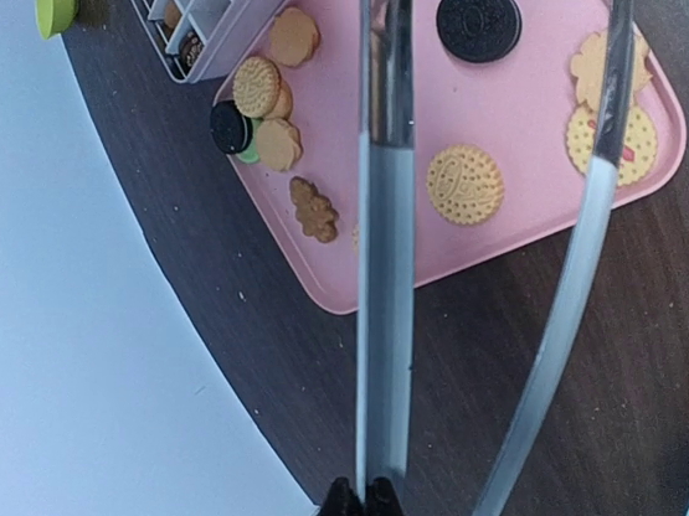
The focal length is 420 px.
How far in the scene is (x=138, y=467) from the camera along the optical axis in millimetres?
496

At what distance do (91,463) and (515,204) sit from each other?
0.592m

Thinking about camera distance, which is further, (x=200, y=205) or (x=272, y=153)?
(x=200, y=205)

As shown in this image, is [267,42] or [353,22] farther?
[267,42]

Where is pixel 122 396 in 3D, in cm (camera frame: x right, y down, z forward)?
(-31.9, 19.3, 51.7)

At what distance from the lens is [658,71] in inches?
5.59

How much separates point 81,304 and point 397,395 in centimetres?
58.6

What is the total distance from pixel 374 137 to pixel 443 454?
0.361 m

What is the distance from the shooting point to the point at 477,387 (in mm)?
304

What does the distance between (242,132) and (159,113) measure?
0.181 metres

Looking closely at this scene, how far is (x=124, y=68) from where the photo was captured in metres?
0.445

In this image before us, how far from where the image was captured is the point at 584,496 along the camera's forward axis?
0.894 feet

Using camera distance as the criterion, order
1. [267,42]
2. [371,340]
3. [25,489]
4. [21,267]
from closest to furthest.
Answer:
[371,340], [267,42], [25,489], [21,267]

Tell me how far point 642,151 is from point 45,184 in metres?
0.702

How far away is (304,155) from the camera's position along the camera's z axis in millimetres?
315

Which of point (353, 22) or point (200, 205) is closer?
point (353, 22)

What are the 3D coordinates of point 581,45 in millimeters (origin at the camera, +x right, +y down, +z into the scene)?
(114, -106, 164)

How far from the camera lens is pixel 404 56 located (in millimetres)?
80

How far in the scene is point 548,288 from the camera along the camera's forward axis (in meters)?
0.238

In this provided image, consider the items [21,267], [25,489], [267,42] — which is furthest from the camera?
[21,267]

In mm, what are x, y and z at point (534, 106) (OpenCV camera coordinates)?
(101, -83, 199)

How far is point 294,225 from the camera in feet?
1.162

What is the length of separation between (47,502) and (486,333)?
1.904 feet
